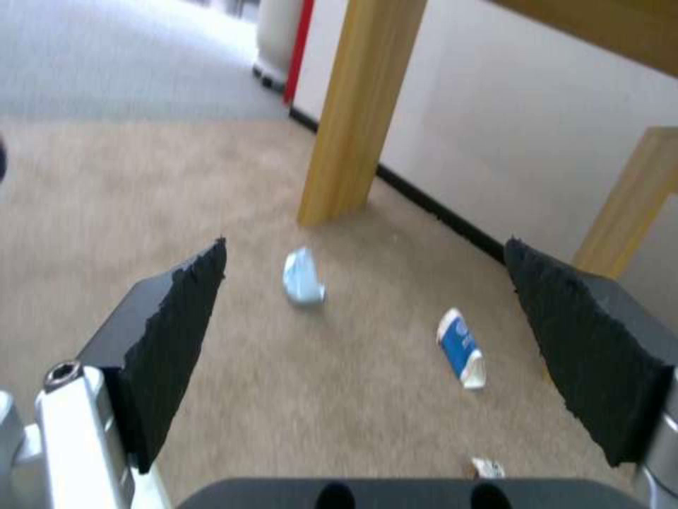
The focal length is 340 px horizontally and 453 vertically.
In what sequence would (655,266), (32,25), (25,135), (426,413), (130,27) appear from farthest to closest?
(130,27), (32,25), (655,266), (25,135), (426,413)

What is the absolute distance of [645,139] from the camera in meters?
0.876

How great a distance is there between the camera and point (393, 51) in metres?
0.929

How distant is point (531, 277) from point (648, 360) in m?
0.038

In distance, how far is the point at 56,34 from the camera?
1.276 meters

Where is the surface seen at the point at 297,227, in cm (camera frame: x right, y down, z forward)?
(-10.8, -5.5, 88.5)

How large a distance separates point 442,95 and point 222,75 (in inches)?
43.03

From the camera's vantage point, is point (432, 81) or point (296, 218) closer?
point (296, 218)

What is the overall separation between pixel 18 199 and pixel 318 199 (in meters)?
0.602

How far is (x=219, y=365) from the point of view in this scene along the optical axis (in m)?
0.507

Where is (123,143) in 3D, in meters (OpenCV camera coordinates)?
(-0.562, -0.220, 0.875)

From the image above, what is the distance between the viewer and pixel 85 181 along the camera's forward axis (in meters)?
0.705

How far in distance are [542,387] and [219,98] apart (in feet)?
4.524

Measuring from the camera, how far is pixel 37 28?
4.065ft

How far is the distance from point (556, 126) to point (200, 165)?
1.123 metres

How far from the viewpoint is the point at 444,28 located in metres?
1.231

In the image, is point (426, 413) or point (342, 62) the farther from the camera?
point (342, 62)

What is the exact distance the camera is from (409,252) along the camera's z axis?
3.331 feet

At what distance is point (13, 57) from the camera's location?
100.3 cm

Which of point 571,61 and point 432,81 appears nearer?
point 571,61

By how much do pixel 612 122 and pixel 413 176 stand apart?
641mm

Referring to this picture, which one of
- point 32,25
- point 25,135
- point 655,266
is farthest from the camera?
point 32,25

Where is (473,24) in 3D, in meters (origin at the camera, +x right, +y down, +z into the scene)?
(0.473, -0.611, 1.181)
